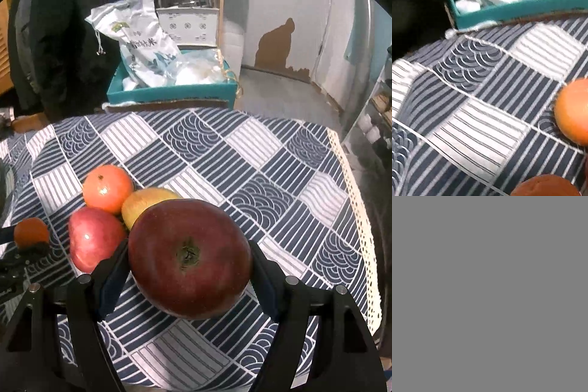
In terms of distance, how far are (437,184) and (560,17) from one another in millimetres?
447

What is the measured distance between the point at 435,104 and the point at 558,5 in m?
0.37

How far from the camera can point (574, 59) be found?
10.17 inches

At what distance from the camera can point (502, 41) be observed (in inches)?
10.59

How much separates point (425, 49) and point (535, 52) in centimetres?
15.4

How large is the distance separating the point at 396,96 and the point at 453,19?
0.28 meters

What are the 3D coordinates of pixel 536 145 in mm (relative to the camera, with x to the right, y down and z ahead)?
(45, 45, 193)

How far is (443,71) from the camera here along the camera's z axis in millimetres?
260

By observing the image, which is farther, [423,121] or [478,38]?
[478,38]

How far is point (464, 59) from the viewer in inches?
10.52

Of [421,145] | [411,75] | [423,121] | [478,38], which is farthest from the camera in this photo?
[478,38]

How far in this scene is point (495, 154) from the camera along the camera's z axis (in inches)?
7.47

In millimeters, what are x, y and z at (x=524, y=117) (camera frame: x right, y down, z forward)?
(35, 20, 215)

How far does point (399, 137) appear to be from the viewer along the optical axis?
20.3cm

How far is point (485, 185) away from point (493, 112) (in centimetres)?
7.9

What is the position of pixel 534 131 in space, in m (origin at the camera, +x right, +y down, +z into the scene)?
(0.044, 0.033, 0.204)

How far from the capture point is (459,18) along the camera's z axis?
0.41 meters

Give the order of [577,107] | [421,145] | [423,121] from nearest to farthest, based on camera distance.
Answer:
[577,107], [421,145], [423,121]

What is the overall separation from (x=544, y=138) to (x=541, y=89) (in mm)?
63

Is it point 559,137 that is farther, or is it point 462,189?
point 559,137

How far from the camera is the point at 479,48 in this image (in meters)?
0.27

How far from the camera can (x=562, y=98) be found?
0.18m

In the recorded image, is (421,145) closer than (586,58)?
Yes
